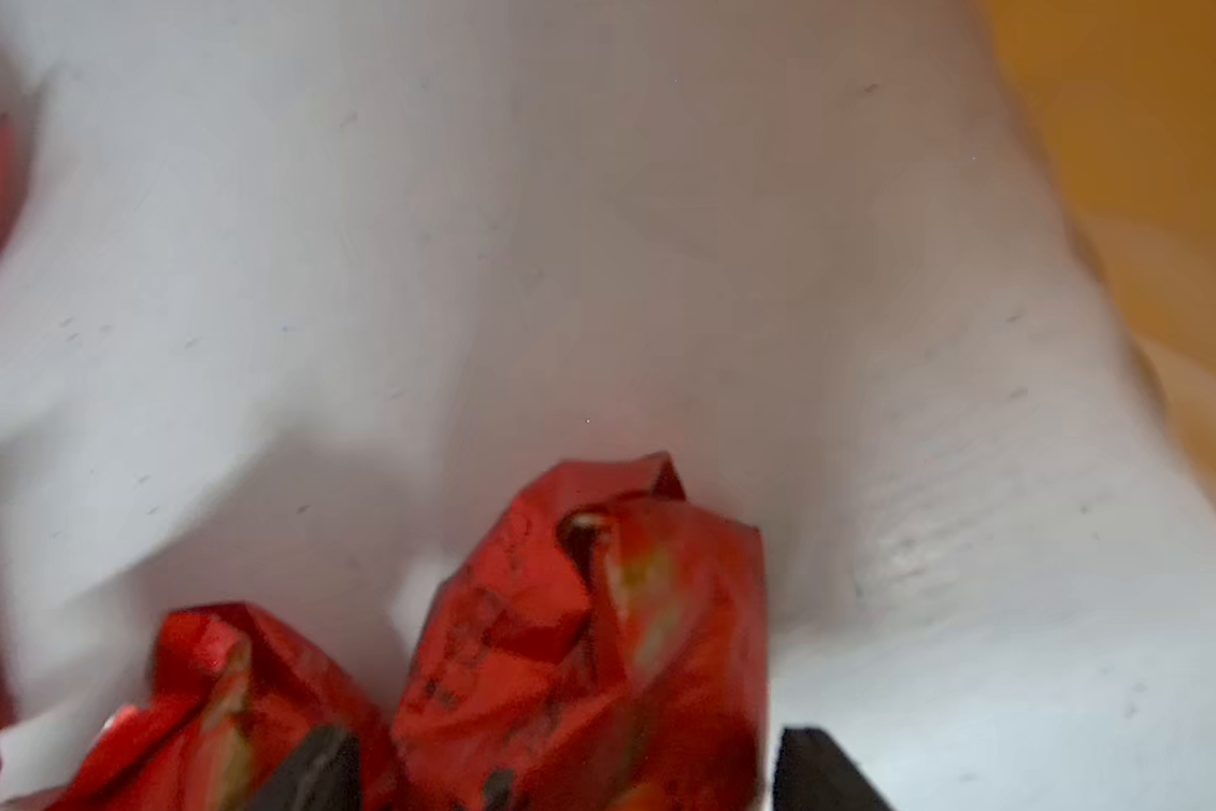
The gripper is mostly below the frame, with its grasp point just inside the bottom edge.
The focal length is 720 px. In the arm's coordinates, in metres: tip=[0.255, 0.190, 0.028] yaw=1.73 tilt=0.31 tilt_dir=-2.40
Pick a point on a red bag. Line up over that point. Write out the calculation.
Red bag: at (578, 728)
Where the gripper would land: (551, 769)
Offset right in the picture ≈ 0.005 m
Offset up in the picture ≈ 0.015 m
Picture right, in the arm's axes = (cos(yaw), sin(yaw)) = (cos(1.73), sin(1.73)) = (-0.159, 0.987)
Picture up, in the arm's axes = (-sin(yaw), cos(yaw)) = (-0.987, -0.159)
Move = offset right × picture right + offset up × picture up = 0.005 × (-0.159, 0.987) + 0.015 × (-0.987, -0.159) = (-0.016, 0.003) m
Goal = tip + move = (0.255, 0.190) + (-0.016, 0.003) = (0.239, 0.193) m
Length of the move = √((-0.016)² + 0.003²) = 0.016 m
Lined up already (within 0.02 m)? 0.016 < 0.02, so yes
